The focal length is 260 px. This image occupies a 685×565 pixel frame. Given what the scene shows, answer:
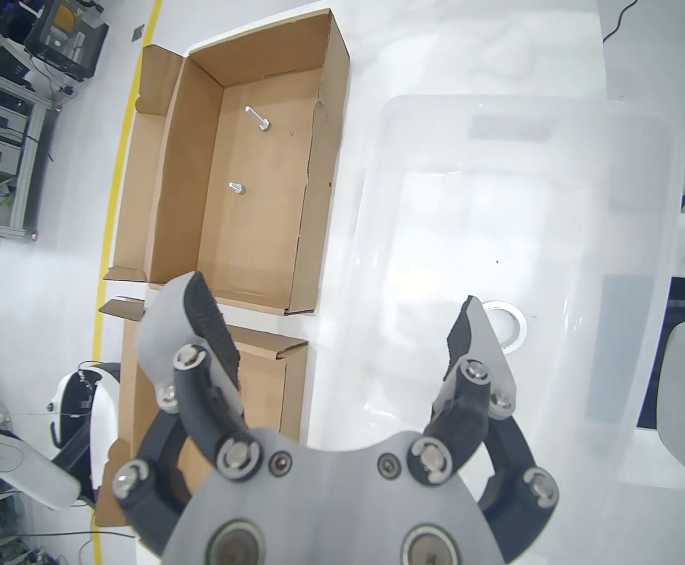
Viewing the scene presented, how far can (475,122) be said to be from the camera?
0.20 m

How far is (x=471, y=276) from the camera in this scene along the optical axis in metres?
0.25

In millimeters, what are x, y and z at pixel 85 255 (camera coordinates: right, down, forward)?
(-1722, -211, 1679)

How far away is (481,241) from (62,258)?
2.66 m

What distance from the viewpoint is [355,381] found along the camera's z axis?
0.958 feet

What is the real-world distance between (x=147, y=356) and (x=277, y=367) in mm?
253

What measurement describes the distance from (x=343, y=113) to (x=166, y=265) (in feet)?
0.99

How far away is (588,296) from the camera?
0.22 m

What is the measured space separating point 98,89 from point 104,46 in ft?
1.40

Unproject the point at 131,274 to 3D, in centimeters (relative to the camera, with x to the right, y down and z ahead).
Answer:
(-32.8, -1.9, 40.2)

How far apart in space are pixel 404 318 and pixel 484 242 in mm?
109

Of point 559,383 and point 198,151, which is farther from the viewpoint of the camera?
point 198,151

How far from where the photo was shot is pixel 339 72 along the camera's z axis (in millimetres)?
278

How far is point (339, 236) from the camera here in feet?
1.00

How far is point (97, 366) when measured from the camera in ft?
3.99

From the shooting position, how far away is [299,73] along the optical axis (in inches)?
12.89

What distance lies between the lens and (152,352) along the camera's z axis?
82 mm

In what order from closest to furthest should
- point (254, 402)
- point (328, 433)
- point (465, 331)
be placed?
point (465, 331)
point (328, 433)
point (254, 402)

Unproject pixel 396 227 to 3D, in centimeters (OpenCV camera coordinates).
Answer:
(6.9, -6.5, 28.2)

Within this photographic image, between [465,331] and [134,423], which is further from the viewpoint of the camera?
[134,423]

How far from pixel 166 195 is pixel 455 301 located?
1.235ft

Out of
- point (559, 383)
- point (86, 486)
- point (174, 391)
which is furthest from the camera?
point (86, 486)

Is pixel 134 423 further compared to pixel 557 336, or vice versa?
pixel 134 423
